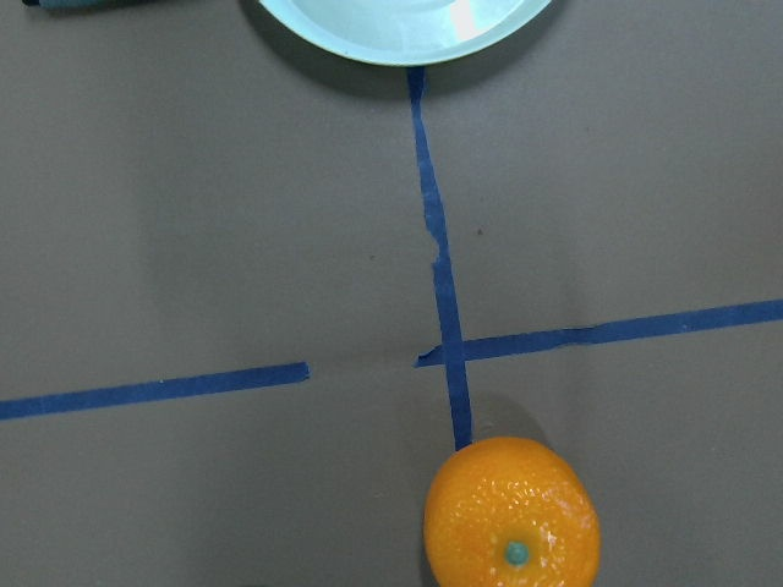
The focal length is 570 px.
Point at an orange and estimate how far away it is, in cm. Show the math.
Location: (509, 514)
Opposite edges: (425, 512), (595, 512)
Size in pixels = 595 - 425 = 170 px
Actual size ≈ 6.8 cm
Distance from the camera = focal length × actual size / size in pixels = 570 × 6.8 / 170 = 22.8 cm
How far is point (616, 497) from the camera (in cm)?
26.9
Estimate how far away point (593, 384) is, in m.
0.272
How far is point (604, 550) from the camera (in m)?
0.268
